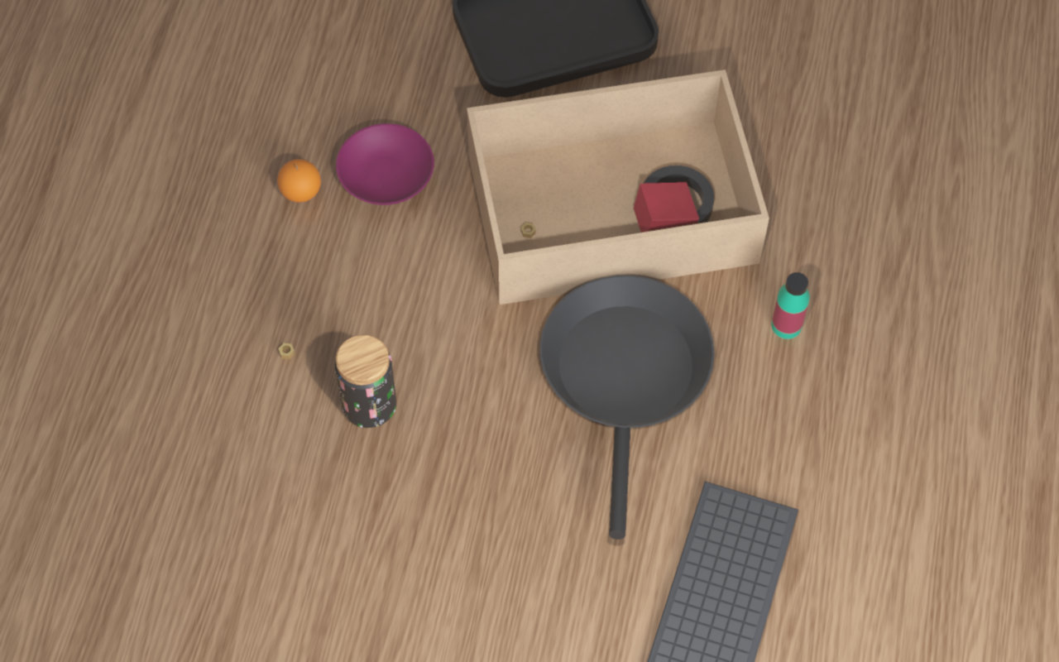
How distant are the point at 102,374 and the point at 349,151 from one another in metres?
0.49

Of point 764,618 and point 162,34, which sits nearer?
point 764,618

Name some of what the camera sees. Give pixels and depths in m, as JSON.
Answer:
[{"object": "nut", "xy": [529, 227], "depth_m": 2.741}, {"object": "block", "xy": [664, 206], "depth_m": 2.665}]

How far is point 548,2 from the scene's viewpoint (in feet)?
9.68

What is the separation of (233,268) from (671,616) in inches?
31.86

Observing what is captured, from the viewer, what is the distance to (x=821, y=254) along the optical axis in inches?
107.41

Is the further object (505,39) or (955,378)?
(505,39)

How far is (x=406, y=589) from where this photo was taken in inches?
97.34

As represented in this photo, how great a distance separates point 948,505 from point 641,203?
0.60m

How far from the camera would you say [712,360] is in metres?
2.59

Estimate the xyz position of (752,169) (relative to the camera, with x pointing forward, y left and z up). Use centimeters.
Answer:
(265.6, -31.3, 22.7)

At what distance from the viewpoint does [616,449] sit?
2.52 meters

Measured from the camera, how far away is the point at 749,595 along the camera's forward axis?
2.46 metres

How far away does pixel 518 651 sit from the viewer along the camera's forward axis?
2.43 meters

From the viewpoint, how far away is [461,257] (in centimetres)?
272.3

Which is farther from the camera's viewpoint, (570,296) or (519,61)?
(519,61)

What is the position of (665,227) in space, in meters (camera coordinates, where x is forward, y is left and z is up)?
(2.658, -0.191, 0.146)

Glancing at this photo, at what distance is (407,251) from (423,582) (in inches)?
20.14
